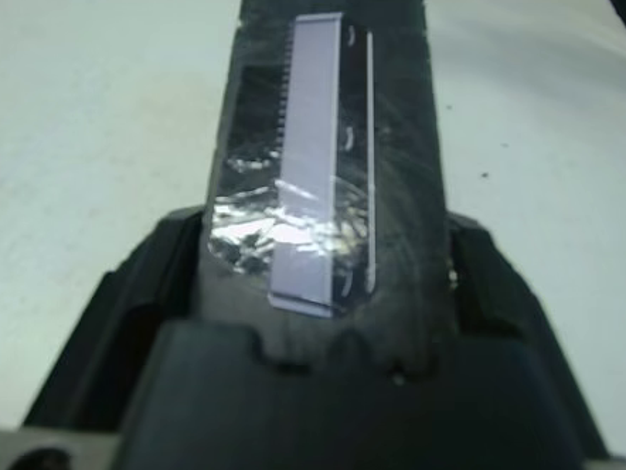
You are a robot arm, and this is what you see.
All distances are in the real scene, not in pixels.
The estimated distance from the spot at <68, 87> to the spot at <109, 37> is 3.8 centimeters.
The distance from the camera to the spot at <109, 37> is 18.3 centimeters.
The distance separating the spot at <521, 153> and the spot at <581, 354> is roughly 11.0 centimeters.
